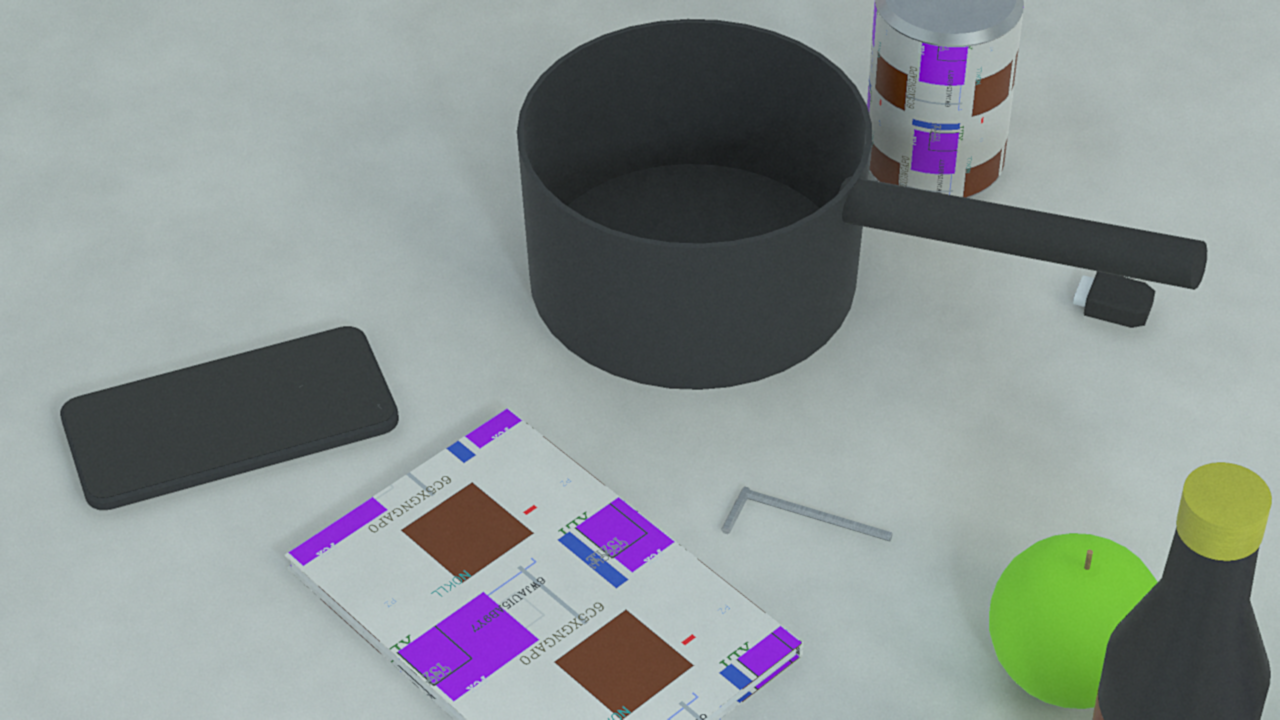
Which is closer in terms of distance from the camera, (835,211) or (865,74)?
(835,211)

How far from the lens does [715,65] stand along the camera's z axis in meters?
1.297

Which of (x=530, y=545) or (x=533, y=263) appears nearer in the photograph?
(x=530, y=545)

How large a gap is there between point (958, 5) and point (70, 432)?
47.8 centimetres

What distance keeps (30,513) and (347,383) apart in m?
0.160

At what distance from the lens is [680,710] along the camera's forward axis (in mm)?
1083

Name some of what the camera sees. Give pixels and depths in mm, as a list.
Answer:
- phone [227,417]: 1209 mm
- can [942,92]: 1269 mm

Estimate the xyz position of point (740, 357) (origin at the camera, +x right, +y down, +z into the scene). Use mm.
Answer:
(48, -1, 1219)

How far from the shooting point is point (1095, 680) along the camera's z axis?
1.055 metres

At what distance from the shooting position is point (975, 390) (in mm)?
1230

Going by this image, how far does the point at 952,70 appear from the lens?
1259mm

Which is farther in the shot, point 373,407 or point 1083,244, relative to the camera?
point 373,407

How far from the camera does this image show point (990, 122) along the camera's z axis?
1.292 metres

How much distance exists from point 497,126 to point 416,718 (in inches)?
15.51

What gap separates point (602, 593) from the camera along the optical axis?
112.9 cm

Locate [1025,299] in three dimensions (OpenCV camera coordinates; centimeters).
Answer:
(19.2, -3.0, 127.4)

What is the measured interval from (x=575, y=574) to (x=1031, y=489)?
218 mm

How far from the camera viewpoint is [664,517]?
3.850ft
